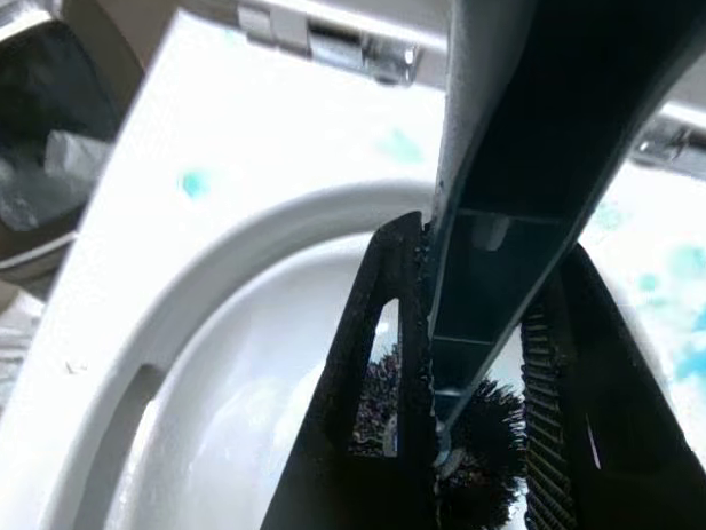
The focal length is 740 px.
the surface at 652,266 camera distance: 36.2 cm
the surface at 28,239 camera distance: 55.1 cm
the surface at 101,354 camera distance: 38.0 cm
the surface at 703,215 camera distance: 36.4 cm
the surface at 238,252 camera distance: 41.1 cm
